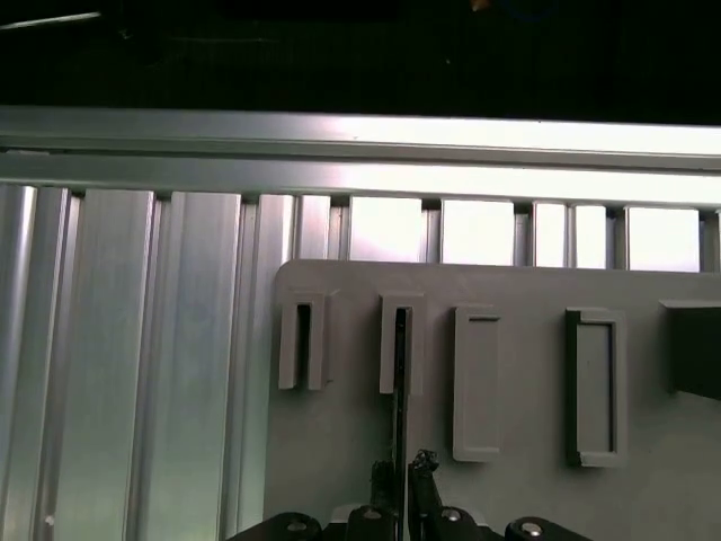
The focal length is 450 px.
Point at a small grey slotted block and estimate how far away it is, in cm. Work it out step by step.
Location: (597, 391)
Endpoints: (597, 309), (597, 467)
Size in pixels = 467 - 309 = 158 px
Physical size ≈ 5.9 cm
Depth = focal length · physical size / size in pixels = 450 · 5.9 / 158 = 16.8 cm
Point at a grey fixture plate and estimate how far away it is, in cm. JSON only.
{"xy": [569, 428], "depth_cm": 17.5}
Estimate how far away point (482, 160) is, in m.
0.194
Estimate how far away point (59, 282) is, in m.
0.192
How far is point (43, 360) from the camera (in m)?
0.189
